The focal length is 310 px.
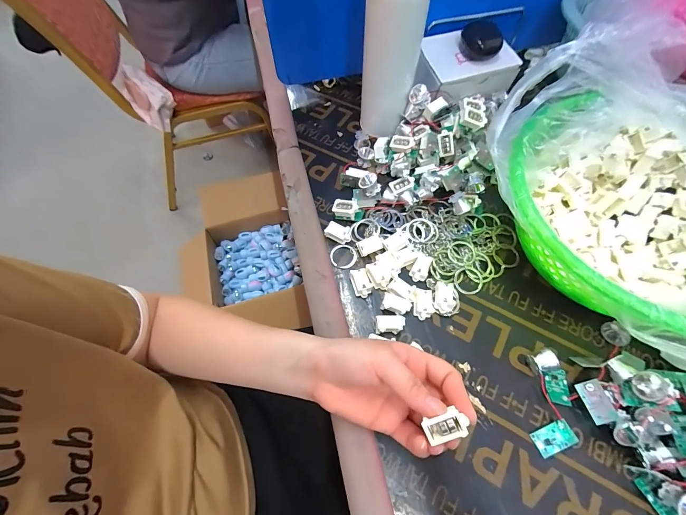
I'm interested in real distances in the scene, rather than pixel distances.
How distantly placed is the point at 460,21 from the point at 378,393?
0.495 m

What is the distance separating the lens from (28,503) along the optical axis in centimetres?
19.2

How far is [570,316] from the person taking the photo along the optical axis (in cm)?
31.8

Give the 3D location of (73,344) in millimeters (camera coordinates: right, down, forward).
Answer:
(-207, 67, 241)

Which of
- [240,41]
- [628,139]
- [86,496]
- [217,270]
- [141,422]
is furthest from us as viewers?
[217,270]

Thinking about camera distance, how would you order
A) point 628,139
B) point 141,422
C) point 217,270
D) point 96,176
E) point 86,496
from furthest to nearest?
1. point 96,176
2. point 217,270
3. point 628,139
4. point 141,422
5. point 86,496

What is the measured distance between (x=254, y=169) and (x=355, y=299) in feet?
4.031

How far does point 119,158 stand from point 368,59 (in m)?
1.614

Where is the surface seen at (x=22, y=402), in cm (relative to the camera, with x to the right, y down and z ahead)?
(-20.9, 9.4, 20.4)

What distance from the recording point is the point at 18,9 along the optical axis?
0.653m

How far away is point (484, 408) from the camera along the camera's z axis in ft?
0.924

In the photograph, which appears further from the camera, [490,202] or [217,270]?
[217,270]

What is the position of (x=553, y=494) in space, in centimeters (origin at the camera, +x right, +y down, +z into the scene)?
(17.0, 19.1, 25.2)

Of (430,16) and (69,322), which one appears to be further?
(430,16)

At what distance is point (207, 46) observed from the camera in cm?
77.8

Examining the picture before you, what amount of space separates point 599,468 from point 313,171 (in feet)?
1.353

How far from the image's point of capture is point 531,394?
0.938 ft

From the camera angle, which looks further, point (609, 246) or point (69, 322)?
point (609, 246)

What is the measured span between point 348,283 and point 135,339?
0.713ft

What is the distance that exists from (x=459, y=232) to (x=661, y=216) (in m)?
0.194

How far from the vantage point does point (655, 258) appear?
1.014 ft

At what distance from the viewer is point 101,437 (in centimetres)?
25.1

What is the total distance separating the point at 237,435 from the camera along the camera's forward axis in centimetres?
35.5
